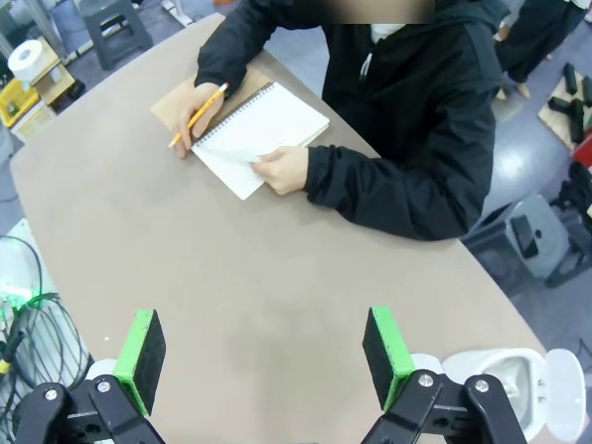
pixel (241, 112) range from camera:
25.3 inches
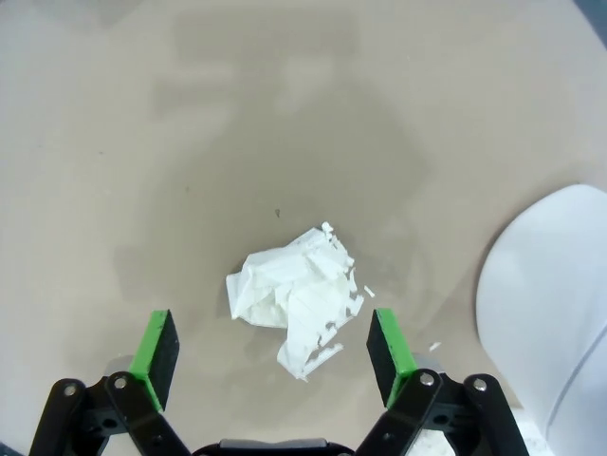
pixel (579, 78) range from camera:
5.8 inches
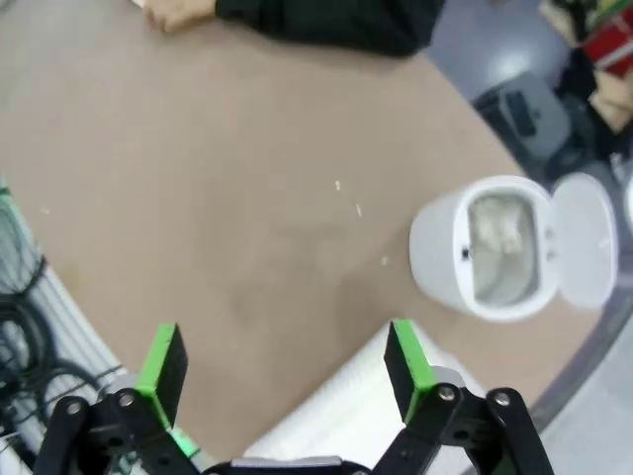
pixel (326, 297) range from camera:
17.3 inches
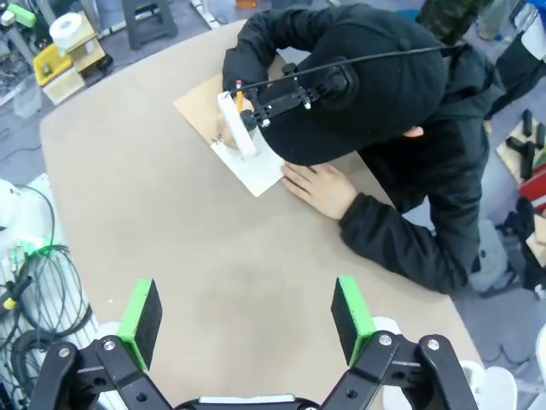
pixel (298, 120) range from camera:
16.3 inches
